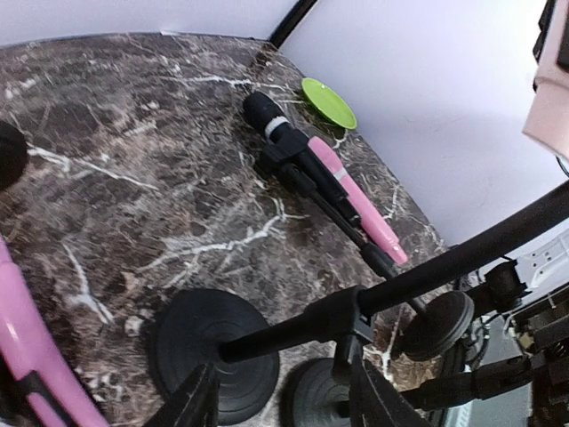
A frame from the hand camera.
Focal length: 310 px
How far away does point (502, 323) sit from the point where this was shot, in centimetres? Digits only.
64.9

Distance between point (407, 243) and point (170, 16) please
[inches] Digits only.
23.4

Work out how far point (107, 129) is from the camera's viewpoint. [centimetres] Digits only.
27.7

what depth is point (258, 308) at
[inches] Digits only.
10.8

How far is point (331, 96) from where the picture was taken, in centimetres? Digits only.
65.4

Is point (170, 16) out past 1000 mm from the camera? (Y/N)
N

